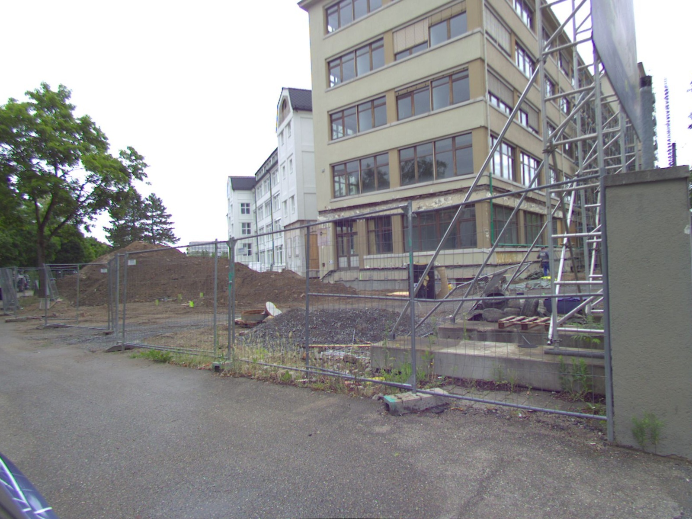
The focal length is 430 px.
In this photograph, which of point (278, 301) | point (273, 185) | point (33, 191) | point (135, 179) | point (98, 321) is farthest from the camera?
point (273, 185)

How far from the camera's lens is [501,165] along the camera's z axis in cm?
2697

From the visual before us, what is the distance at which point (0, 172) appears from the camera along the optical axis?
24.7 meters

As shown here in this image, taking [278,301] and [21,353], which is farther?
[278,301]

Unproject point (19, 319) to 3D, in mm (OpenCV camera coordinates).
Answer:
(-13654, 2436, 18211)

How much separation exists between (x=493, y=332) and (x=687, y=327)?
12.9 feet

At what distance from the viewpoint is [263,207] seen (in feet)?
251

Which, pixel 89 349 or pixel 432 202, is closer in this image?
pixel 89 349

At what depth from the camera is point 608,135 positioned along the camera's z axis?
14.5ft

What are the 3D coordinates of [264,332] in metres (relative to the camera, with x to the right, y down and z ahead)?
(-1.79, 1.57, 9.56)

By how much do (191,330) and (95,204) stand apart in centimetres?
1361

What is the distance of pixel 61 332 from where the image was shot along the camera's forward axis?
45.1ft

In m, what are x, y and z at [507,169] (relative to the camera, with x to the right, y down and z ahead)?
(10.56, -5.72, 27.99)

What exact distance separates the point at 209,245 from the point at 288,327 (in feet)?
10.6

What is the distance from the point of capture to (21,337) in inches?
502

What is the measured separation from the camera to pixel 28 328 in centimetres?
1481

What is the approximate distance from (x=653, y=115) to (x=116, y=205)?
2521 cm

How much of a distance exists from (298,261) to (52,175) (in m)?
25.8

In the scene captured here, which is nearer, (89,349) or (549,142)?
(549,142)

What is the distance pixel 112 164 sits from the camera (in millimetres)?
24346

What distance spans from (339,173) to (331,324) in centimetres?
2585

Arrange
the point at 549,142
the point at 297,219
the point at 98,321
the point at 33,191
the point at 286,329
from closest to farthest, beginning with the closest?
1. the point at 549,142
2. the point at 286,329
3. the point at 98,321
4. the point at 33,191
5. the point at 297,219

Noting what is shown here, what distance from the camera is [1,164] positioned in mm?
24369
